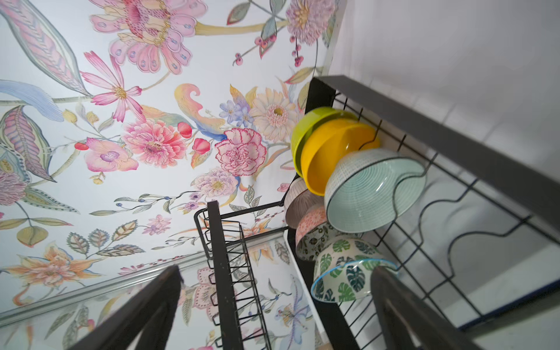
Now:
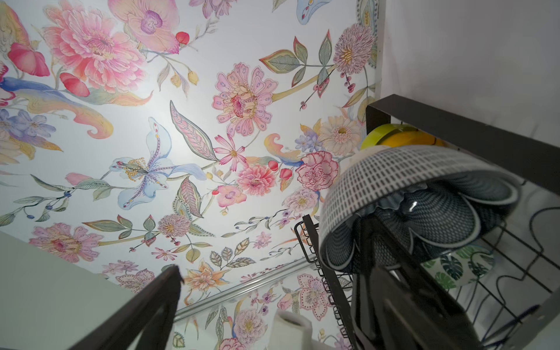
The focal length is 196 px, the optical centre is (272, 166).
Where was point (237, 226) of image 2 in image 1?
[119, 202]
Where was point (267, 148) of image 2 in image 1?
[178, 103]
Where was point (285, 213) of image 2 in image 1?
[194, 196]
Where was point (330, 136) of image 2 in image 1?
[263, 113]
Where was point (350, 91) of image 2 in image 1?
[296, 65]
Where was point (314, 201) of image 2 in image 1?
[232, 188]
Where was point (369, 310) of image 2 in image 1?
moved
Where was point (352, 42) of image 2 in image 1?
[311, 0]
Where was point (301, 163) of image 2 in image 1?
[223, 137]
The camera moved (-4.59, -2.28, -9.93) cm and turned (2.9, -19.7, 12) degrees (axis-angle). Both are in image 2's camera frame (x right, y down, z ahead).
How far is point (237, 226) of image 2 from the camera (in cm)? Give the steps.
In image 1: (119, 202)
Lens distortion: small
Corrected for the turn = (119, 202) rotated by (-2.9, 19.7, -12) degrees = (215, 226)
Shift in x = 215 - 237 = -22 px
Pixels from centre = 215 - 272 = -57 px
Depth = (focal length * move right - pixels from centre * move ahead) / shift = (196 * (-4.59) - (-57) * (-9.93)) / (-22) = (-899.64 - 566.01) / (-22) = -1465.65 / (-22) = 66.6 cm
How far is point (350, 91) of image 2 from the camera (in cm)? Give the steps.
In image 1: (296, 65)
Lens distortion: small, but non-square pixels can throw off triangulation
Estimated depth ~ 47.0 cm
